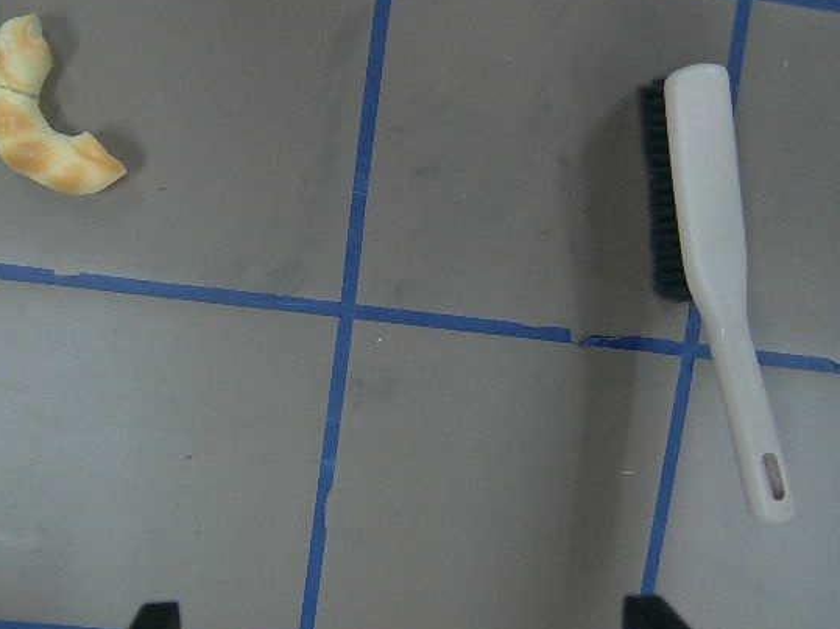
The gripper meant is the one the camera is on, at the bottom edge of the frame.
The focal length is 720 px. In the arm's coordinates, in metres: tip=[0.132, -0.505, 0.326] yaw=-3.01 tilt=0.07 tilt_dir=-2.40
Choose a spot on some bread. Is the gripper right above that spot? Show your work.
Bread: pixel (38, 122)
Spot straight below the gripper: (335, 415)
Gap right in the picture ≈ -0.179 m
Gap up in the picture ≈ 0.188 m
Picture right, in the arm's axes = (cos(yaw), sin(yaw)) = (cos(-3.01), sin(-3.01)) = (-0.991, -0.131)
Picture up, in the arm's axes = (-sin(yaw), cos(yaw)) = (0.131, -0.991)
Move = gap right × picture right + gap up × picture up = -0.179 × (-0.991, -0.131) + 0.188 × (0.131, -0.991) = (0.202, -0.163) m
Target = tip + move = (0.132, -0.505) + (0.202, -0.163) = (0.334, -0.668) m
Length of the move = √(0.202² + (-0.163)²) = 0.260 m
Lined up (within 0.02 m)? 0.260 ≥ 0.02, so no
